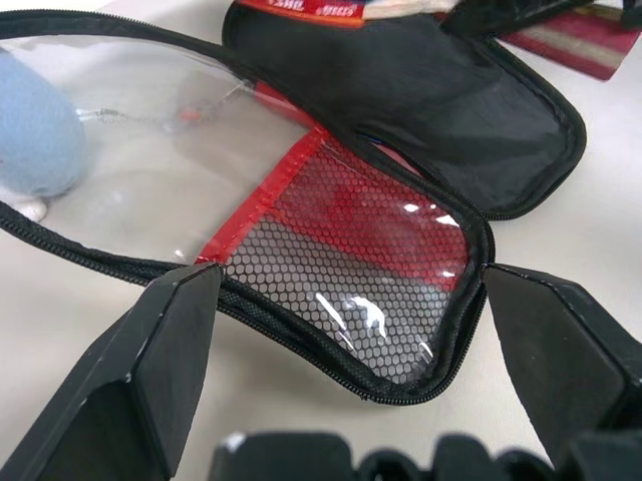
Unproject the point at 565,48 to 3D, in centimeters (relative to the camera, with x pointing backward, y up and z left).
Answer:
(-17.3, 8.6, -10.8)

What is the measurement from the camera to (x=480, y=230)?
0.20 m

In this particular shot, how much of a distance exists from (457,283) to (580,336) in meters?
0.13

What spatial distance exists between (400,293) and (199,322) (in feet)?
0.37

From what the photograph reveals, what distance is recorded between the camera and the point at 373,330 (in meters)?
0.16

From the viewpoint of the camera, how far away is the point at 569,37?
169mm

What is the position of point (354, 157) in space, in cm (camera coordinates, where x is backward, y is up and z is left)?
(-21.4, 4.6, -1.8)

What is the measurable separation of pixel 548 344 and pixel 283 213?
0.13m

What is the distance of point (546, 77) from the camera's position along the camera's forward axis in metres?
0.28

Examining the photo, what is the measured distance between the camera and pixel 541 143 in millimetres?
240

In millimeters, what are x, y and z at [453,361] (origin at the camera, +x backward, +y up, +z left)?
(-166, -50, -56)

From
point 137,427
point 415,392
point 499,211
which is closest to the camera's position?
point 137,427

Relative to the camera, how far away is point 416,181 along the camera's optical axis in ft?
0.69

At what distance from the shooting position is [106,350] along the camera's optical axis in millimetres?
62

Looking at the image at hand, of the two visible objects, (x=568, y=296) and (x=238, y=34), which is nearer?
(x=568, y=296)

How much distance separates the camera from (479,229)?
20.4 centimetres

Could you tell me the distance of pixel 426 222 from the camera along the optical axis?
7.99 inches

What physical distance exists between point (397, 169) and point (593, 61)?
96mm

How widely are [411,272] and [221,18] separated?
232 mm

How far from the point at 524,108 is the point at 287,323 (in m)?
0.22

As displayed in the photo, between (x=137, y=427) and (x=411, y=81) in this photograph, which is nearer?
(x=137, y=427)

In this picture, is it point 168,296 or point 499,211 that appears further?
point 499,211

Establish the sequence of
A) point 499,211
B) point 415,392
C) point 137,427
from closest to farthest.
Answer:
point 137,427 → point 415,392 → point 499,211
